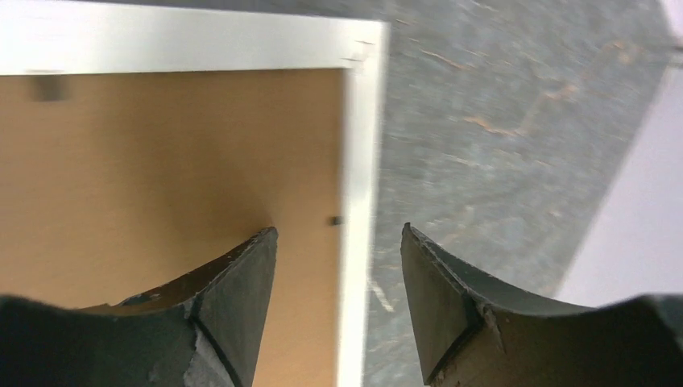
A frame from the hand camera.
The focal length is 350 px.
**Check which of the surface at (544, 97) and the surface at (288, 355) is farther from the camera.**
Seen from the camera, of the surface at (544, 97) and the surface at (288, 355) the further one is the surface at (544, 97).

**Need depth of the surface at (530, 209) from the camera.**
The surface at (530, 209) appears at a camera distance of 338 millimetres.

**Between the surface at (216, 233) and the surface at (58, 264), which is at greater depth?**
Of the surface at (216, 233) and the surface at (58, 264), the more distant from the viewpoint is the surface at (216, 233).

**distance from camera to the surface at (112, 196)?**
The camera is separated from the surface at (112, 196) by 113 millimetres.

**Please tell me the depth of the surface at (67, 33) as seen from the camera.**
The estimated depth of the surface at (67, 33) from the camera is 91 millimetres.

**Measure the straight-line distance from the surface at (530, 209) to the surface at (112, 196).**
The vector from the surface at (530, 209) to the surface at (112, 196) has a length of 344 millimetres.

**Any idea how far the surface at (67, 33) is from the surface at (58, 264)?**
The surface at (67, 33) and the surface at (58, 264) sit about 70 millimetres from each other.

